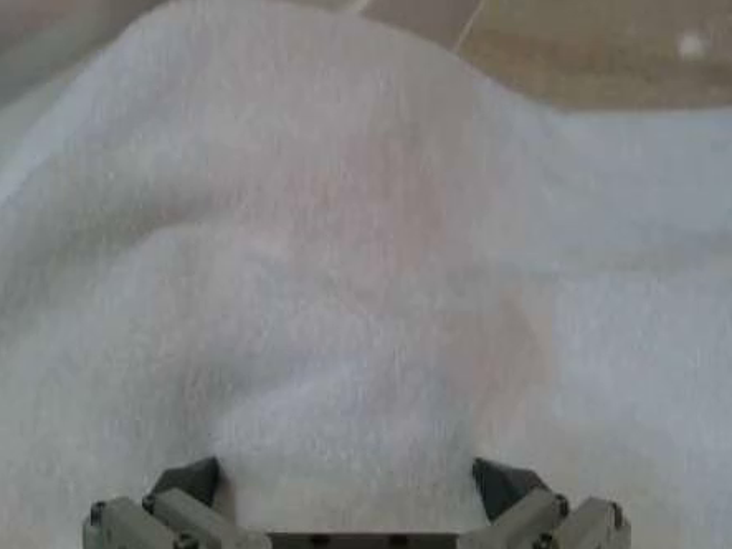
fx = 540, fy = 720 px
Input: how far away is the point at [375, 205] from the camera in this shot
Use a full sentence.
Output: The point at [375, 205] appears at a camera distance of 0.230 metres.
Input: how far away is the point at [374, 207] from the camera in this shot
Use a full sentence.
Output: The point at [374, 207] appears at a camera distance of 0.229 metres.
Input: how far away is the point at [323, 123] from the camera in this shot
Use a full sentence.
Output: The point at [323, 123] appears at a camera distance of 0.231 metres.
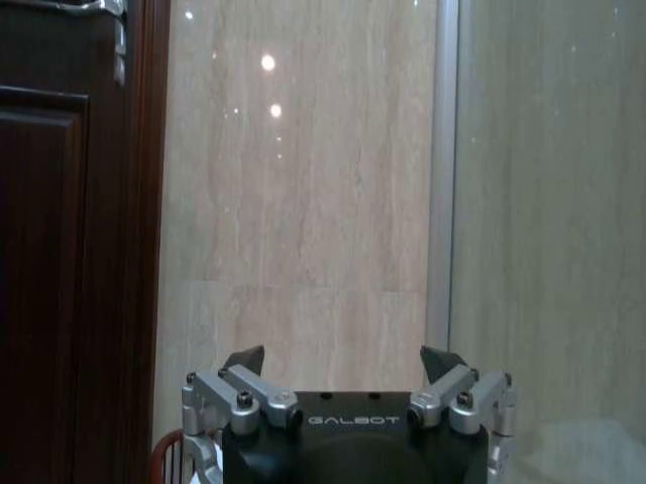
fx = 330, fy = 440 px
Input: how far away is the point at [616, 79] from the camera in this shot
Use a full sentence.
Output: The point at [616, 79] appears at a camera distance of 0.323 metres.
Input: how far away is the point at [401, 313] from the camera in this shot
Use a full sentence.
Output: The point at [401, 313] appears at a camera distance of 0.629 metres.
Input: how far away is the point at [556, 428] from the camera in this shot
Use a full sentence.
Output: The point at [556, 428] appears at a camera distance of 0.355 metres.
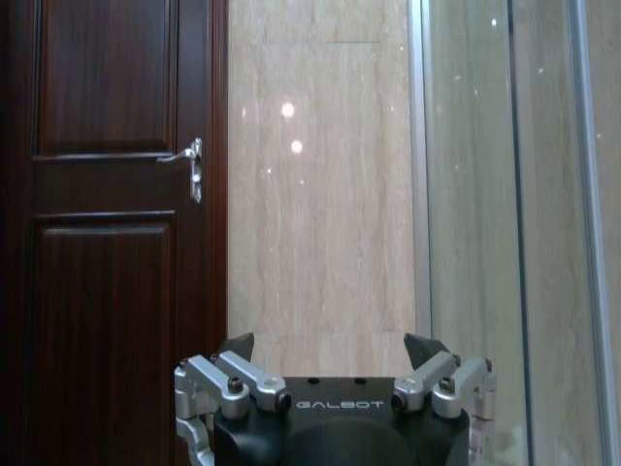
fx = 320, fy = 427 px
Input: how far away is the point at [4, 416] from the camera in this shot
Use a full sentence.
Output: The point at [4, 416] appears at a camera distance of 0.913 metres.
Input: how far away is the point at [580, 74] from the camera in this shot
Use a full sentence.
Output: The point at [580, 74] appears at a camera distance of 0.407 metres.
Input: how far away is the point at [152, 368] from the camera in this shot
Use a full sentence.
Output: The point at [152, 368] appears at a camera distance of 0.924 metres.
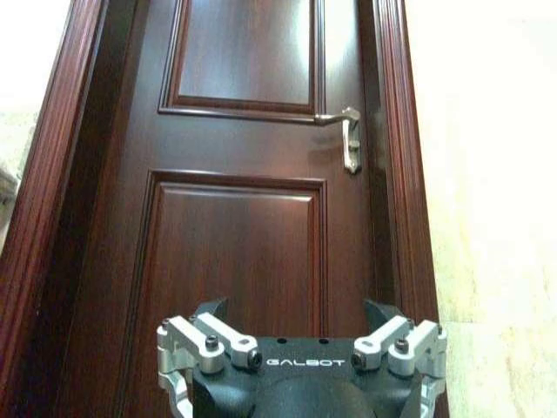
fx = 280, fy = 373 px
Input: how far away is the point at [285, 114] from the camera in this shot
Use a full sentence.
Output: The point at [285, 114] appears at a camera distance of 0.764 metres.
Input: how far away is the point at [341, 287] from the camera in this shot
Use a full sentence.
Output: The point at [341, 287] appears at a camera distance of 0.656 metres.
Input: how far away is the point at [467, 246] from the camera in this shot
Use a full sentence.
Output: The point at [467, 246] appears at a camera distance of 0.592 metres.
